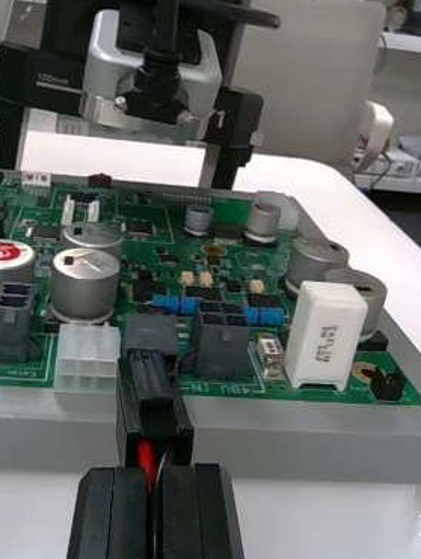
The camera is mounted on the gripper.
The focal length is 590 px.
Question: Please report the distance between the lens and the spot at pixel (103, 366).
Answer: 13.9 centimetres

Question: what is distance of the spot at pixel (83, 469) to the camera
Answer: 13.8 centimetres

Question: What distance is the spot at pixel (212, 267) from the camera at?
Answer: 20.6 centimetres

